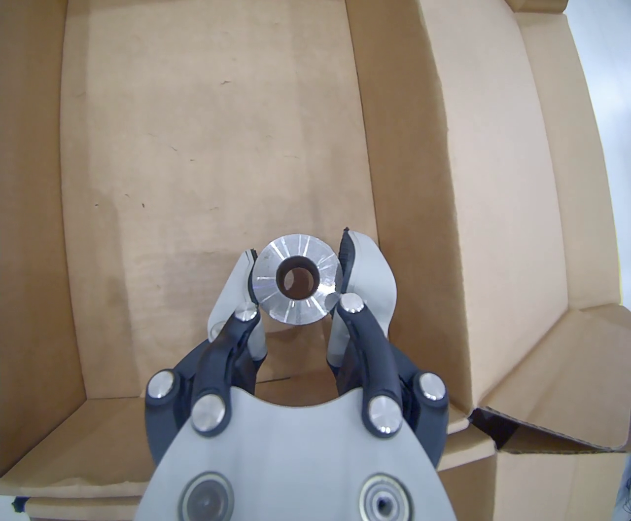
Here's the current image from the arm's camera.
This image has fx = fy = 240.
depth from camera for the point at (274,293)
The depth is 10.5 cm.
What depth does the camera see the point at (458,58) at?
Approximately 11.4 cm.
What's the depth to the point at (442,47)?
About 10.7 cm from the camera.
What's the spatial distance between the point at (458,58) and the point at (364,248)?
Straight line: 11.4 cm.
What's the distance from my viewpoint to the point at (98,464)?
9.2 cm or so.
Compute the depth of the point at (364,248) in camera coordinates.
Depth: 10.7 cm.
is the point at (409,80) behind the point at (134,369) depth-wise
(Y/N)
N.
